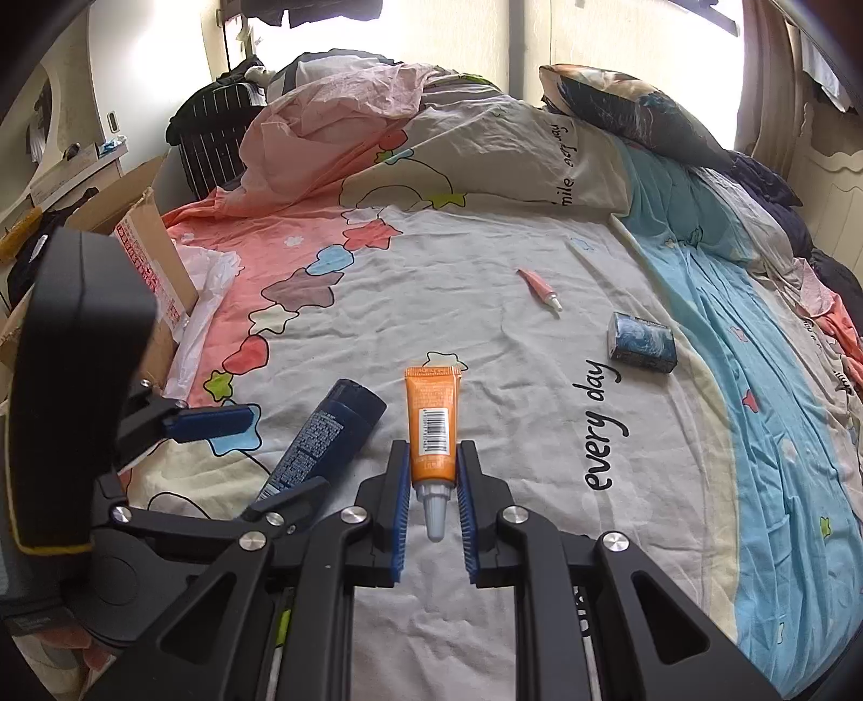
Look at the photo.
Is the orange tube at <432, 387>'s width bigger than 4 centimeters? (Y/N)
N
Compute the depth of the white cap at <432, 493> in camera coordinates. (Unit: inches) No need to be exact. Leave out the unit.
4
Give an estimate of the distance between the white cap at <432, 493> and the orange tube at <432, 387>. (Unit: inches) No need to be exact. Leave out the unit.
2
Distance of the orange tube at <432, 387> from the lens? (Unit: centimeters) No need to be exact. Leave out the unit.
14
